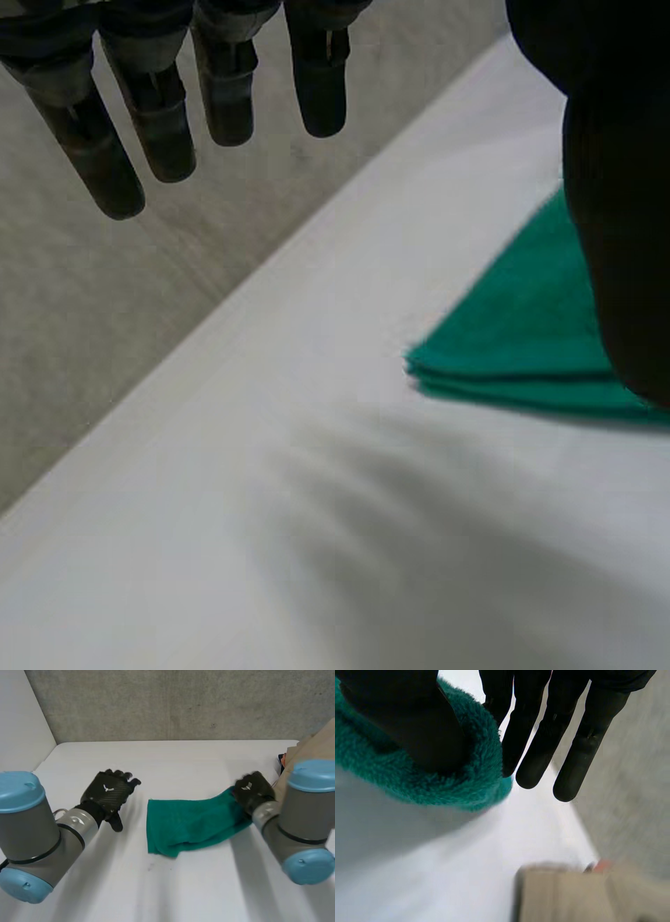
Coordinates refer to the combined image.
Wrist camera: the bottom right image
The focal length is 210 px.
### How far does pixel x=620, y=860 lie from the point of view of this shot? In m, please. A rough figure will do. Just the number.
0.61

